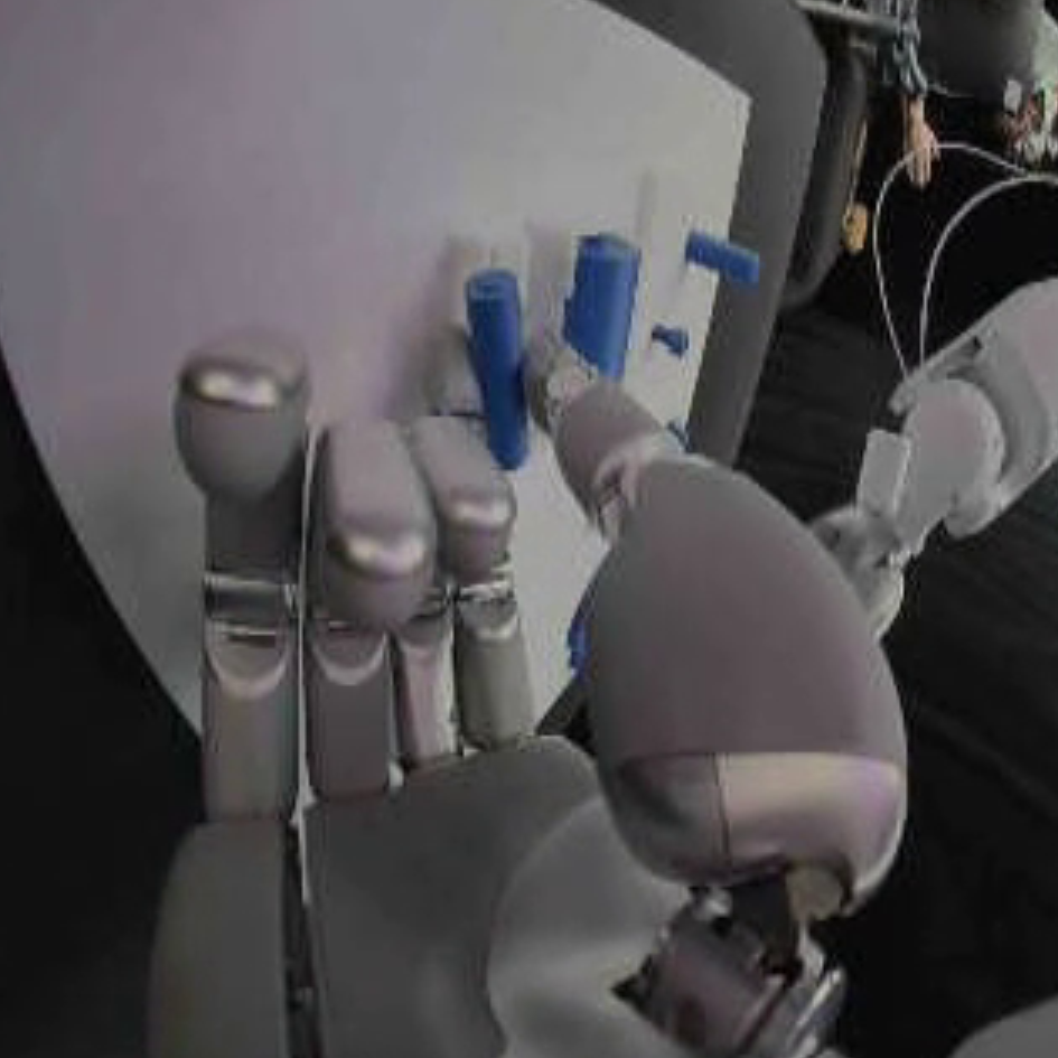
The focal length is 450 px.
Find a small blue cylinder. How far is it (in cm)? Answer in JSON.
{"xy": [596, 324], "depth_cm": 14.7}
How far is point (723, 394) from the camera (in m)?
0.497
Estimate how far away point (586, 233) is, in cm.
16.2
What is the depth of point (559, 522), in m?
0.238
